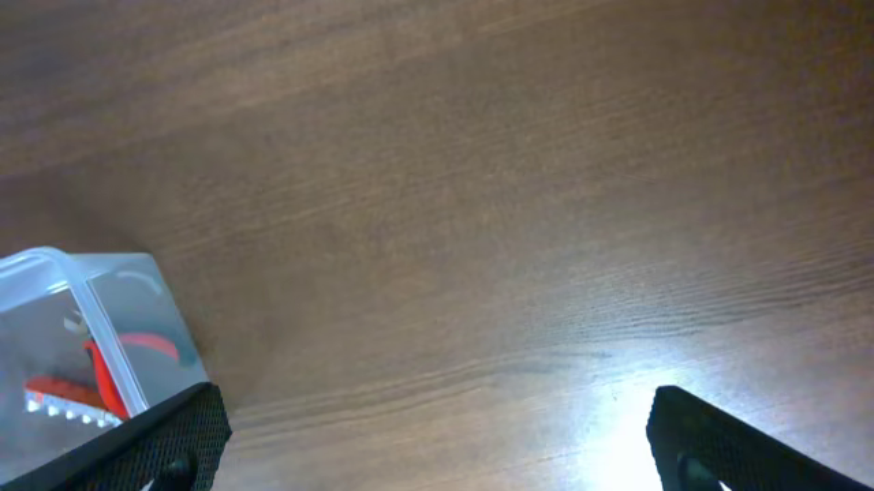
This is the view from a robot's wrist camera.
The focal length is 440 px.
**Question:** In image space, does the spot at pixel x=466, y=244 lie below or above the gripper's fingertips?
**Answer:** Above.

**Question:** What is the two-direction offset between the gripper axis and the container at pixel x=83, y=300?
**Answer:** 22 cm to the left, then 7 cm down.

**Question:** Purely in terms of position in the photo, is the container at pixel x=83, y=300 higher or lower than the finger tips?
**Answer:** Higher.

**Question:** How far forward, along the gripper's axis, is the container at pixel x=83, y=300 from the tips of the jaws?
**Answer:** 16 cm.

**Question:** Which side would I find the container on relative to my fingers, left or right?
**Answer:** Left.

